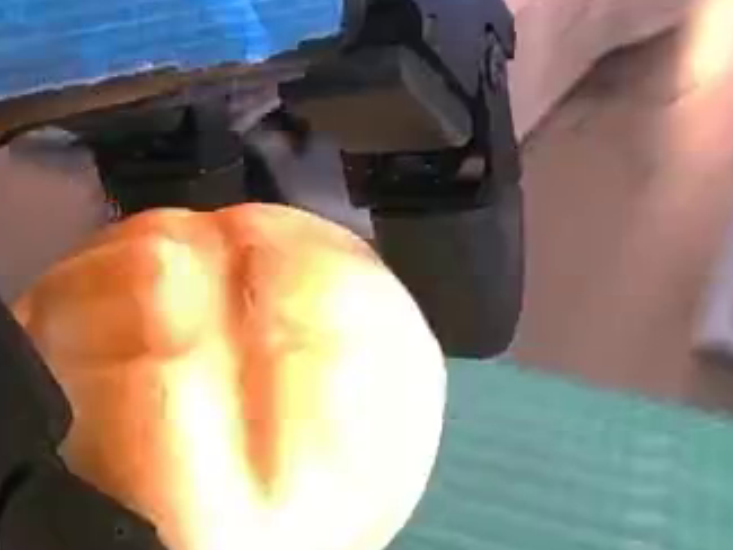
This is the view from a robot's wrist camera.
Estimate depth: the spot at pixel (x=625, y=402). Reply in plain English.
Maybe 39.6 centimetres.

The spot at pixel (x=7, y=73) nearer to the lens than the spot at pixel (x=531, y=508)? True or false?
true

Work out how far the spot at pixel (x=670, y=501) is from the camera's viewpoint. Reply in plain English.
About 35.0 centimetres.

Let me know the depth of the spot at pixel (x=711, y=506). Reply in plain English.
The depth is 34.8 centimetres.

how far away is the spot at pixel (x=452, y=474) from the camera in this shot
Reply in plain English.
I'd estimate 35.7 centimetres.

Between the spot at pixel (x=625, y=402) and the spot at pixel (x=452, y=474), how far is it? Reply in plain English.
Somewhere around 9.2 centimetres.

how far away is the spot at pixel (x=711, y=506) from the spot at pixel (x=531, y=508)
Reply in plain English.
approx 7.0 centimetres

